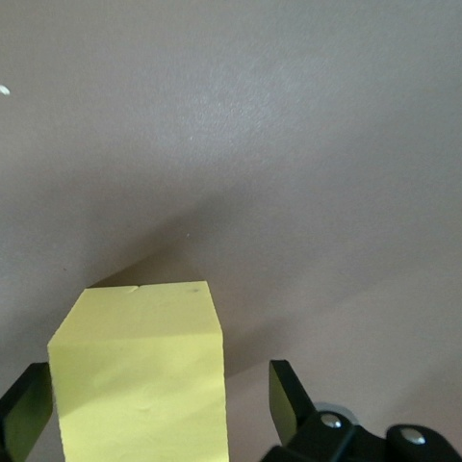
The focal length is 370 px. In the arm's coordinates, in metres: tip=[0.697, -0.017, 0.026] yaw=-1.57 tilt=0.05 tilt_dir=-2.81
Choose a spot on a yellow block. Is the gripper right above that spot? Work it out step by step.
Yellow block: pixel (137, 351)
Spot straight below the gripper: (160, 368)
Offset right in the picture ≈ -0.006 m
Offset up in the picture ≈ 0.026 m
Picture right, in the arm's axes = (cos(yaw), sin(yaw)) = (cos(-1.57), sin(-1.57)) = (0.001, -1.000)
Picture up, in the arm's axes = (-sin(yaw), cos(yaw)) = (1.000, 0.001)
Move = offset right × picture right + offset up × picture up = -0.006 × (0.001, -1.000) + 0.026 × (1.000, 0.001) = (0.026, 0.006) m
New position = tip + move = (0.697, -0.017) + (0.026, 0.006) = (0.723, -0.011) m
Length of the move = √(0.026² + 0.006²) = 0.027 m
Lined up (within 0.02 m)? 0.027 ≥ 0.02, so no
